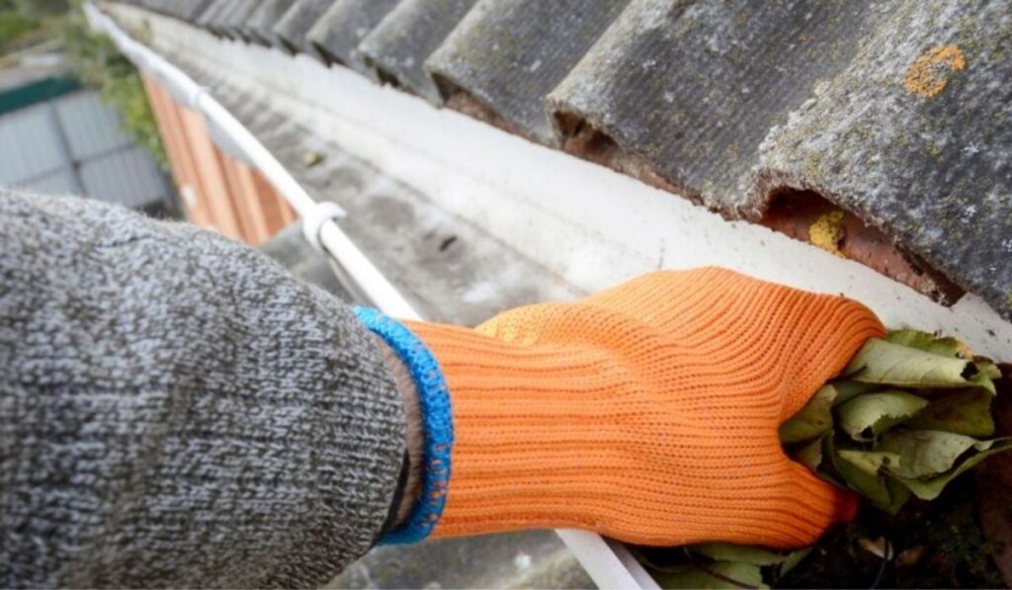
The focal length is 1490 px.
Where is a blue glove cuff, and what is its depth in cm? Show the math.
Location: (430, 425)
Edge pixels: (402, 324), (430, 533)
Size in pixels = √((430 − 402)² + (533 − 324)²) = 211 px
Physical size ≈ 7.7 cm
Distance from the camera = focal length × physical size ÷ size in pixels = 1490 × 7.7 ÷ 211 = 54.4 cm
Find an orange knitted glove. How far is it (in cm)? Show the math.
Location: (645, 410)
Edge pixels: (456, 434), (881, 333)
Size in pixels = √((881 − 456)² + (434 − 333)²) = 437 px
Physical size ≈ 17.7 cm
Distance from the camera = focal length × physical size ÷ size in pixels = 1490 × 17.7 ÷ 437 = 60.4 cm
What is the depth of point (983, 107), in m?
0.51
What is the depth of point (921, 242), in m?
0.51
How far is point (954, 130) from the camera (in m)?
0.51
